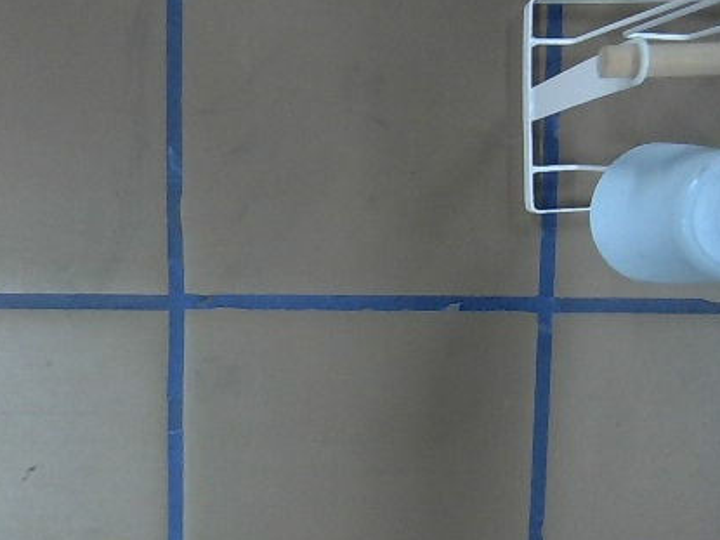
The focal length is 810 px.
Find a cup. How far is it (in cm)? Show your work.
Position in the image: (680, 212)
Edges: (693, 144), (693, 282)
Apparent size = 282 - 144 = 138 px
True size ≈ 6.6 cm
Depth = focal length · true size / apparent size = 810 · 6.6 / 138 = 38.7 cm
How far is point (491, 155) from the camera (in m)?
0.517
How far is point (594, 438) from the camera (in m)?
0.532
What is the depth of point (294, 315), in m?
0.523
